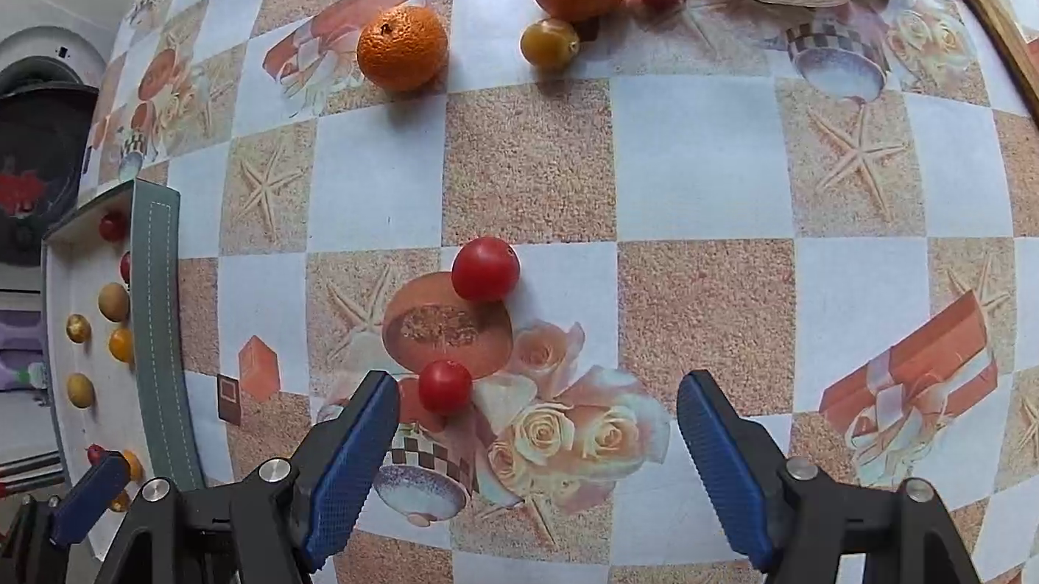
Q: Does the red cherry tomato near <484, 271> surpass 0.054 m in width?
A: nope
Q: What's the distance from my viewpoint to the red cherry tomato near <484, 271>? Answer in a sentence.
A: The red cherry tomato near <484, 271> sits 0.147 m from the camera.
